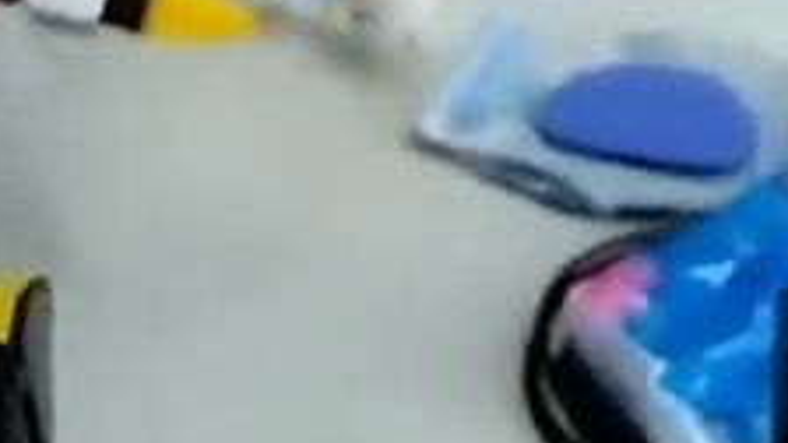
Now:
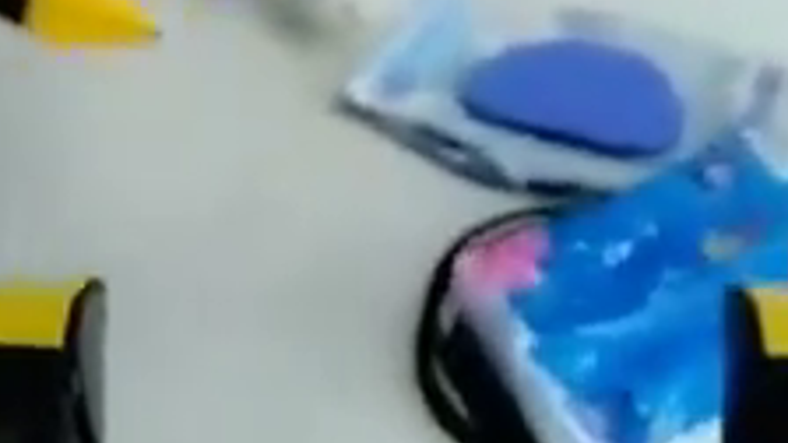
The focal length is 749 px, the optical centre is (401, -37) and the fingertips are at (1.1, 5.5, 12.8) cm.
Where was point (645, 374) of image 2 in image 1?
[756, 390]
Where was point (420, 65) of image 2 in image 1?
[488, 96]
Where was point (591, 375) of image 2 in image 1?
[706, 395]
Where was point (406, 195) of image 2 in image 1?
[489, 226]
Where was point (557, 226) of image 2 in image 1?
[658, 251]
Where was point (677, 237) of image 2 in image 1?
[775, 253]
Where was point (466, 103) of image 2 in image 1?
[541, 132]
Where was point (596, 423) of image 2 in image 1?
[723, 442]
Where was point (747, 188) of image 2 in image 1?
out of view
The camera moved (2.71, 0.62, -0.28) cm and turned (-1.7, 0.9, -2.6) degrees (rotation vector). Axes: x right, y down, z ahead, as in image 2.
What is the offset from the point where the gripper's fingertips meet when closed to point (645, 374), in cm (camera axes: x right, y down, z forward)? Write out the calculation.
Same point in image 1: (756, 390)
Lens distortion: too large to triangulate
Depth by eye ≈ 18.7 cm
Right of the camera ≈ 7.1 cm
Down from the camera ≈ 12.0 cm
Offset = (right, down, depth) − fingertips = (7.1, 12.0, 18.7) − (1.1, 5.5, 12.8) = (6.0, 6.5, 5.9) cm
Would the fingertips close on that exact spot? no
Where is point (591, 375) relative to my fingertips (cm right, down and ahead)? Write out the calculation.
Same point in image 1: (706, 395)
Lens distortion: too large to triangulate
Depth by eye ≈ 18.6 cm
Right of the camera ≈ 5.4 cm
Down from the camera ≈ 11.8 cm
Offset = (right, down, depth) − fingertips = (5.4, 11.8, 18.6) − (1.1, 5.5, 12.8) = (4.3, 6.3, 5.8) cm
Would the fingertips close on that exact spot? no
